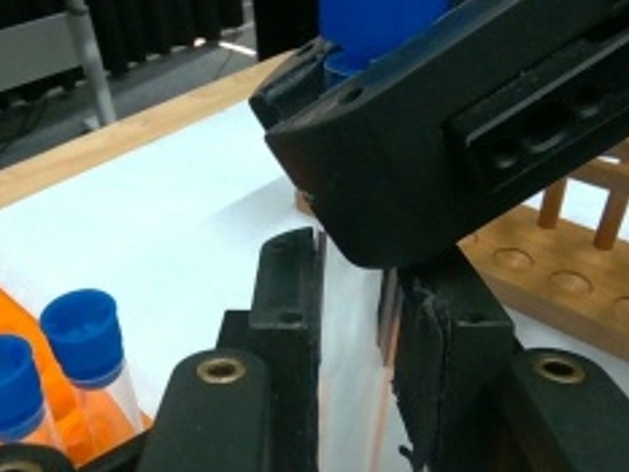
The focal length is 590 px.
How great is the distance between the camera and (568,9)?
0.068 meters

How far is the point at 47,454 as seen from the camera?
0.061 metres

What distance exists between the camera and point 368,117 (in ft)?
0.200

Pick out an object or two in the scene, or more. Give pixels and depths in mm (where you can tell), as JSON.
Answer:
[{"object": "clear test tube", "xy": [349, 392]}, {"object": "black block", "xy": [430, 138], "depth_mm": 62}]

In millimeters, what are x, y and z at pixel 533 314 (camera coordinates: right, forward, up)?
(105, 282, -38)

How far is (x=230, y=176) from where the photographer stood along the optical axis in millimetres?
406

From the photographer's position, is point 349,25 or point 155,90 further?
point 155,90

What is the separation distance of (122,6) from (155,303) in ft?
7.134

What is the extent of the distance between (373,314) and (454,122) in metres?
0.033

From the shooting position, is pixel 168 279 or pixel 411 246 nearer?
pixel 411 246

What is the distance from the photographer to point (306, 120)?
0.067 meters

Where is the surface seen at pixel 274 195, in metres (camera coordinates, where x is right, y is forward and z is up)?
(-0.027, 0.385, 0.026)

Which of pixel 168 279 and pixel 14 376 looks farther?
pixel 168 279

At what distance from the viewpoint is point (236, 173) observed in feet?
1.339

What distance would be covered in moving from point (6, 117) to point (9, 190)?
1820 millimetres

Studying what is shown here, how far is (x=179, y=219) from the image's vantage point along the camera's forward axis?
14.39 inches

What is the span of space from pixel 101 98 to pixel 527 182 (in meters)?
1.846

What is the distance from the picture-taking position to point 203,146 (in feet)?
1.461
